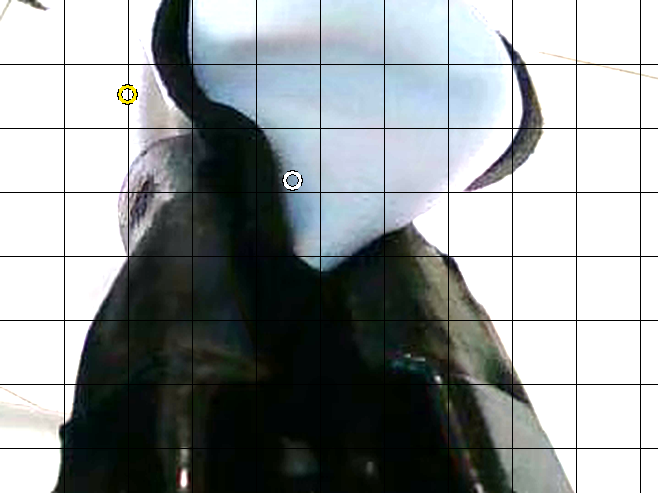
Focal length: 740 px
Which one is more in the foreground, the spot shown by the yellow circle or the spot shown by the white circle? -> The spot shown by the white circle.
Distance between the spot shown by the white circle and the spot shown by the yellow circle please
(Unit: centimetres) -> 4.7 centimeters.
